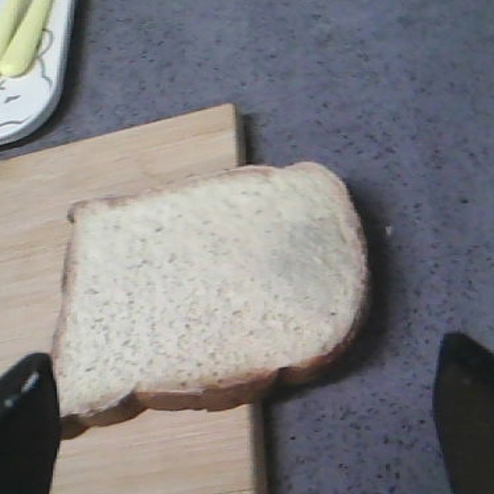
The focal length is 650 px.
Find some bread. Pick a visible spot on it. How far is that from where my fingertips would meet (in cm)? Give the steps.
Where the fingertips would meet: at (255, 393), depth ≈ 11.7 cm
Bread: at (214, 288), depth ≈ 27.2 cm
Ahead = object depth − fingertip depth = 27.2 − 11.7 = 15.5 cm
Right of the fingertips ≈ -1.3 cm
Down from the fingertips ≈ -0.1 cm
Total distance = √(ahead² + right² + down²) = √(15.5² + (-1.3)² + (-0.1)²) = 15.6 cm
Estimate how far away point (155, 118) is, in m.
0.388
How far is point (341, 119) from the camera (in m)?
0.345
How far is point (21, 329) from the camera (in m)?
0.313
